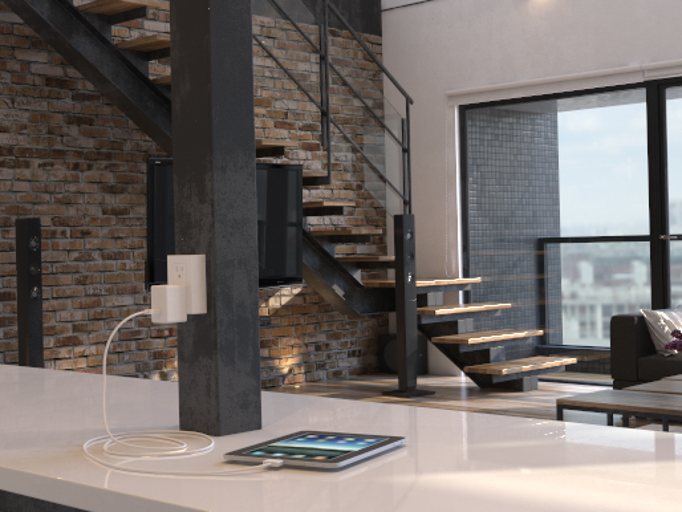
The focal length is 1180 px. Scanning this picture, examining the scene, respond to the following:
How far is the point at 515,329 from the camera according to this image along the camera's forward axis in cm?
854

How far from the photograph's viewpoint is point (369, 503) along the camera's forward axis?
1391 mm

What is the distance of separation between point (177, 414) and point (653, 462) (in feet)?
2.97

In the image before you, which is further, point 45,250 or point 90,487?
point 45,250

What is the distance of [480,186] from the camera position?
8.82 metres

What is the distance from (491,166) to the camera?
28.7 feet

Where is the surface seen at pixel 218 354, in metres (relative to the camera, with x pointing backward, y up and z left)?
(-1.90, -0.16, 0.20)

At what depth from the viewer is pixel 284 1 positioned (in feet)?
23.6

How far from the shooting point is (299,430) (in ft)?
6.39

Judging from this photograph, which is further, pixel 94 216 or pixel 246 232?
pixel 94 216

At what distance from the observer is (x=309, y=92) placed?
24.1 ft

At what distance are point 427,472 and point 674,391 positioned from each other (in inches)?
146

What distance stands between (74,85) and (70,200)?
717 mm

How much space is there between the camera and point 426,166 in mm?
9083

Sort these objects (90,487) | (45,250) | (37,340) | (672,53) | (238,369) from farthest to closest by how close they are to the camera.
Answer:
(672,53) → (45,250) → (37,340) → (238,369) → (90,487)

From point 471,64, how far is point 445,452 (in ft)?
24.0

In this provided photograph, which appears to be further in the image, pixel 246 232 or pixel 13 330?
pixel 13 330

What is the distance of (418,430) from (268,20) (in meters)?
5.48

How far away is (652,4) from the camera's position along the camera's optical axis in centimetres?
778

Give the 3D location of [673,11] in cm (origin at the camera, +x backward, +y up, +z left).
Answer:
(-768, 158, -214)

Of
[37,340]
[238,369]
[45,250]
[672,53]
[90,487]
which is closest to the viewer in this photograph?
[90,487]

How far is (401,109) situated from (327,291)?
1.84 metres

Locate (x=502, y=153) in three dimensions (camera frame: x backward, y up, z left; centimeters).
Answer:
(-868, 76, -118)
